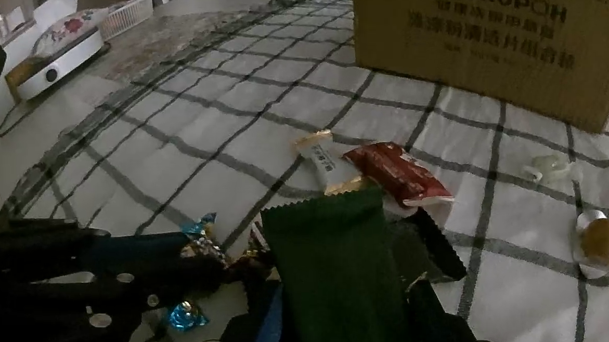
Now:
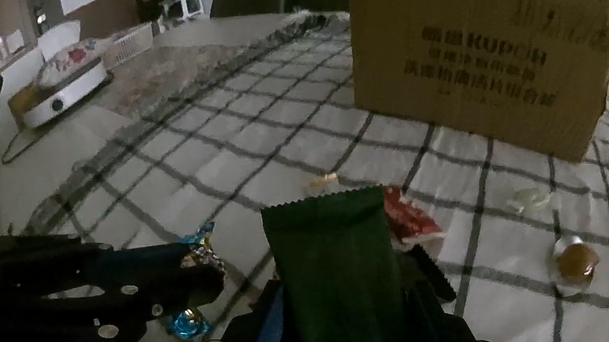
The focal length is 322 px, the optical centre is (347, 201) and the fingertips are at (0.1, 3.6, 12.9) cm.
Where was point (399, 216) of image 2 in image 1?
[400, 175]
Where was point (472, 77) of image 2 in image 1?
[484, 32]
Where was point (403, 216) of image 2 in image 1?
[404, 176]
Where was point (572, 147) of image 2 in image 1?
[593, 114]
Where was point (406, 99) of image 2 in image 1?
[411, 55]
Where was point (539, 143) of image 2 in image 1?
[557, 107]
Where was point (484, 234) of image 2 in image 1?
[497, 203]
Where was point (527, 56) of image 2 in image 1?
[545, 12]
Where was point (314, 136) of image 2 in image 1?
[309, 93]
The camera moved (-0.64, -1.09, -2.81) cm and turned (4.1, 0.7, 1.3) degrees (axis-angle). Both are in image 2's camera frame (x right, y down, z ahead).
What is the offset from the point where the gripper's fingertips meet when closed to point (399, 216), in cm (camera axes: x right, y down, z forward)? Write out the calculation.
Match in image 1: (400, 175)
Lens distortion: small
Corrected for the turn = (400, 175) rotated by (-4.1, -0.7, -1.3) degrees = (395, 197)
Parallax in y = 197 - 216 = -19 px
Pixels from centre = 197 - 201 = -4 px
Depth = (focal length * move down - pixels from centre * move ahead) / parallax = (322 * (-1.09) - (-4) * (-2.81)) / (-19) = (-350.98 - 11.24) / (-19) = -362.22 / (-19) = 19.1 cm
Right of the camera = (x - centre x) * depth / focal length = (399 - 347) * 19.1 / 322 = 3.1 cm
Down from the camera = (y - centre y) * depth / focal length = (216 - 201) * 19.1 / 322 = 0.9 cm
From the fingertips = (right, down, depth) - fingertips = (3.1, 0.9, 19.1) - (0.1, 3.6, 12.9) = (3.0, -2.7, 6.2) cm
Between the fingers? no
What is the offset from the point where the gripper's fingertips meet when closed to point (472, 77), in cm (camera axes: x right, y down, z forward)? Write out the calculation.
Match in image 1: (484, 32)
Lens distortion: too large to triangulate
Depth ~ 23.6 cm
Right of the camera ~ 10.2 cm
Down from the camera ~ -10.2 cm
From the fingertips = (right, down, depth) - fingertips = (10.2, -10.2, 23.6) - (0.1, 3.6, 12.9) = (10.1, -13.8, 10.7) cm
Between the fingers? no
